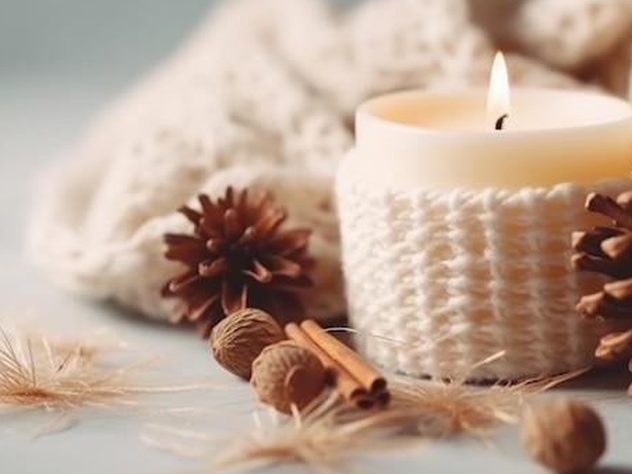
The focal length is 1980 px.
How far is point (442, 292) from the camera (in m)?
0.52
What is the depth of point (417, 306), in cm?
52.1
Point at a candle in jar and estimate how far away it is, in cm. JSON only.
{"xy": [490, 151], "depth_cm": 51.0}
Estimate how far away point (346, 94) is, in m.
0.63
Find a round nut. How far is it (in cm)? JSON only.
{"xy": [562, 435], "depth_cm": 45.7}
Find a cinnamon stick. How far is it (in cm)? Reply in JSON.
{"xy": [332, 368], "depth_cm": 50.0}
